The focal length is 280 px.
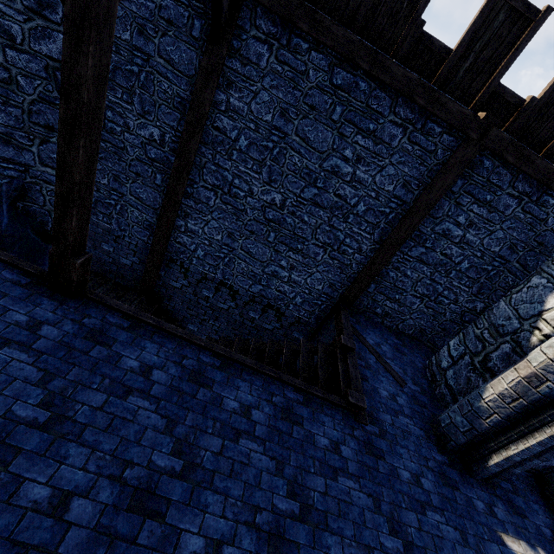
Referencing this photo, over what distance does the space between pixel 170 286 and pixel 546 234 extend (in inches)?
372

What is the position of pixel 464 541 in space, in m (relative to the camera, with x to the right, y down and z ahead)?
(2.69, 3.79, 3.97)

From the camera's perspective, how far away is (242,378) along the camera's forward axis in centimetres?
438

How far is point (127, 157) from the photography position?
6398mm

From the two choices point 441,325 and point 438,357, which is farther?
point 441,325

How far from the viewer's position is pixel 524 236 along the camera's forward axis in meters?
6.31

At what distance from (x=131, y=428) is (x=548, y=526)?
723 centimetres

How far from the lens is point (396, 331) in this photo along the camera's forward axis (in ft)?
26.2

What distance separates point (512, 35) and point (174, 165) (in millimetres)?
7311

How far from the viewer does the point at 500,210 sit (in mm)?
6090

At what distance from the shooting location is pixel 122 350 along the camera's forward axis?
3.84 meters

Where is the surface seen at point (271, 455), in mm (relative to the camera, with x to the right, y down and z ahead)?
(-74, 2361, 3658)

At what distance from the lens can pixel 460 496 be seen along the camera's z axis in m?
4.54

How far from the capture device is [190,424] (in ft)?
11.5

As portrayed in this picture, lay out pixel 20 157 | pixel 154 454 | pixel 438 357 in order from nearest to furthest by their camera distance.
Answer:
1. pixel 154 454
2. pixel 20 157
3. pixel 438 357

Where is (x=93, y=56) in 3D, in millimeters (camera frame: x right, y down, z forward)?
(-1700, -2046, 2572)

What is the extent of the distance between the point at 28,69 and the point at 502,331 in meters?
9.63

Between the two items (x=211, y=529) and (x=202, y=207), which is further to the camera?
(x=202, y=207)

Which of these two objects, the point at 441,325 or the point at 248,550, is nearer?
the point at 248,550

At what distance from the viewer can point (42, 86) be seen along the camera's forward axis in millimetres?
4484

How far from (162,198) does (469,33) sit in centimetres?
729

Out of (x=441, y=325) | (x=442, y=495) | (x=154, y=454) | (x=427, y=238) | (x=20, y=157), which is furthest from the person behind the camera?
(x=441, y=325)

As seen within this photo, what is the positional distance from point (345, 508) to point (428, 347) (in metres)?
5.86
